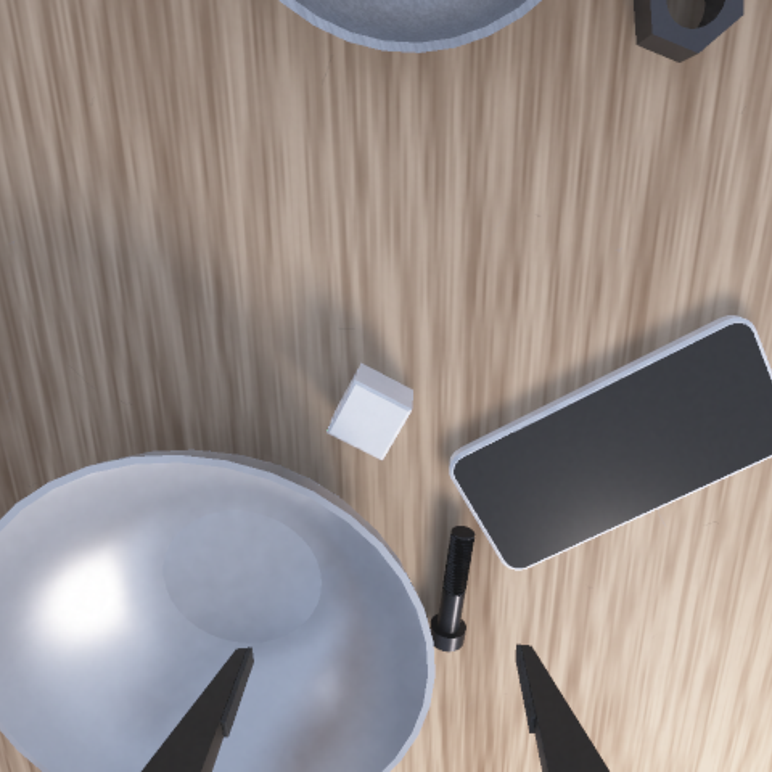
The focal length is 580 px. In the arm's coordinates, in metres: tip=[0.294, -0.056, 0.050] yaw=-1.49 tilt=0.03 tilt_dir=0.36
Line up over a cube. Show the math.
Cube: at (372, 412)
Where the gripper would land: (404, 441)
Error right in the image ≈ -0.012 m
Error up in the image ≈ 0.026 m
Image right, in the arm's axes = (cos(yaw), sin(yaw)) = (cos(-1.49), sin(-1.49)) = (0.081, -0.997)
Image up, in the arm's axes = (-sin(yaw), cos(yaw)) = (0.997, 0.081)
Move = error right × image right + error up × image up = -0.012 × (0.081, -0.997) + 0.026 × (0.997, 0.081) = (0.025, 0.014) m
New position = tip + move = (0.294, -0.056) + (0.025, 0.014) = (0.319, -0.042) m
Distance to move = √(0.025² + 0.014²) = 0.029 m
Lined up before the move (within 0.02 m)? 0.029 ≥ 0.02, so no
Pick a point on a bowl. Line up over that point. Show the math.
Bowl: at (172, 599)
Where the gripper would land: (404, 441)
Error right in the image ≈ -0.119 m
Error up in the image ≈ -0.086 m
Image right, in the arm's axes = (cos(yaw), sin(yaw)) = (cos(-1.49), sin(-1.49)) = (0.081, -0.997)
Image up, in the arm's axes = (-sin(yaw), cos(yaw)) = (0.997, 0.081)
Move = error right × image right + error up × image up = -0.119 × (0.081, -0.997) + (-0.086) × (0.997, 0.081) = (-0.095, 0.112) m
New position = tip + move = (0.294, -0.056) + (-0.095, 0.112) = (0.199, 0.056) m
Distance to move = √((-0.095)² + 0.112²) = 0.147 m
Lined up before the move (within 0.02 m)? 0.147 ≥ 0.02, so no
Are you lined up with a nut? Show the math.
Nut: at (677, 39)
Where the gripper would land: (404, 441)
Error right in the image ≈ 0.101 m
Error up in the image ≈ 0.163 m
Image right, in the arm's axes = (cos(yaw), sin(yaw)) = (cos(-1.49), sin(-1.49)) = (0.081, -0.997)
Image up, in the arm's axes = (-sin(yaw), cos(yaw)) = (0.997, 0.081)
Move = error right × image right + error up × image up = 0.101 × (0.081, -0.997) + 0.163 × (0.997, 0.081) = (0.171, -0.087) m
New position = tip + move = (0.294, -0.056) + (0.171, -0.087) = (0.465, -0.143) m
Distance to move = √(0.171² + (-0.087)²) = 0.192 m
Lined up (within 0.02 m)? 0.192 ≥ 0.02, so no
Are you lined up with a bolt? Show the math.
Bolt: at (454, 589)
Where the gripper would land: (404, 441)
Error right in the image ≈ 0.024 m
Error up in the image ≈ -0.072 m
Image right, in the arm's axes = (cos(yaw), sin(yaw)) = (cos(-1.49), sin(-1.49)) = (0.081, -0.997)
Image up, in the arm's axes = (-sin(yaw), cos(yaw)) = (0.997, 0.081)
Move = error right × image right + error up × image up = 0.024 × (0.081, -0.997) + (-0.072) × (0.997, 0.081) = (-0.070, -0.030) m
New position = tip + move = (0.294, -0.056) + (-0.070, -0.030) = (0.224, -0.086) m
Distance to move = √((-0.070)² + (-0.030)²) = 0.076 m
Lined up (within 0.02 m)? 0.076 ≥ 0.02, so no
